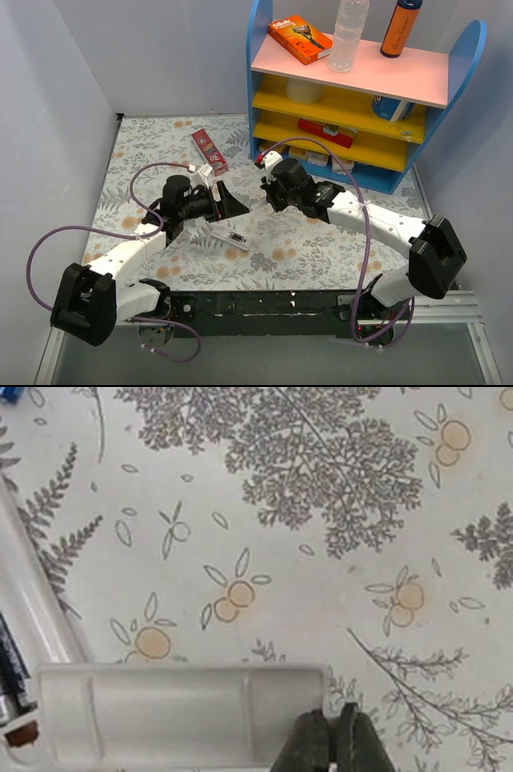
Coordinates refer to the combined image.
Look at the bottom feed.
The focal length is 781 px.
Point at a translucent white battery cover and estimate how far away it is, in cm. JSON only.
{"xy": [175, 715], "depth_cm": 14.8}
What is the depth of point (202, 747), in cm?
15.1
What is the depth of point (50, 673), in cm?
14.6
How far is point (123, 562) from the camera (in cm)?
28.2
